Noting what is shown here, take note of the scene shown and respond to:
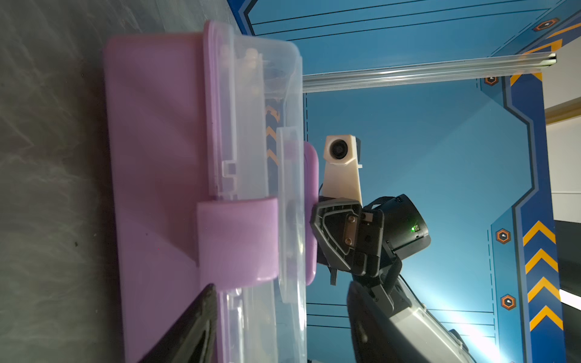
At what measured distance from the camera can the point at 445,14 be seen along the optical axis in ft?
1.64

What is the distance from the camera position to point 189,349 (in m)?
0.07

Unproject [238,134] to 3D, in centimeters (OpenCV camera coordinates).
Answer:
(-2.5, -2.3, 11.5)

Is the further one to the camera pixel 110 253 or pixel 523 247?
pixel 523 247

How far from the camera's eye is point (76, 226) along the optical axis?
0.14 meters

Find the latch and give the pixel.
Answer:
[239,242]

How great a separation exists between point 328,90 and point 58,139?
76.8 cm

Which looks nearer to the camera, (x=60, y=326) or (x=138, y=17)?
(x=60, y=326)

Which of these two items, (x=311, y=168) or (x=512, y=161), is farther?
(x=512, y=161)

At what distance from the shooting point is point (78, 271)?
138 mm

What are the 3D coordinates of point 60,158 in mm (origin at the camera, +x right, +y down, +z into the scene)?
(-142, -11, 129)

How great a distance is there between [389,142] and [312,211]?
2.239ft

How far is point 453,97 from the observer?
2.333 ft

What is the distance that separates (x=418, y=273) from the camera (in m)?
0.70

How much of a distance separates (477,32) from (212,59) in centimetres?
80.0

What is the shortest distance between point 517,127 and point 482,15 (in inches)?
15.78

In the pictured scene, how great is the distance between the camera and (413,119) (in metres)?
0.73

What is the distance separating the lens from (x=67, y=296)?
132 millimetres
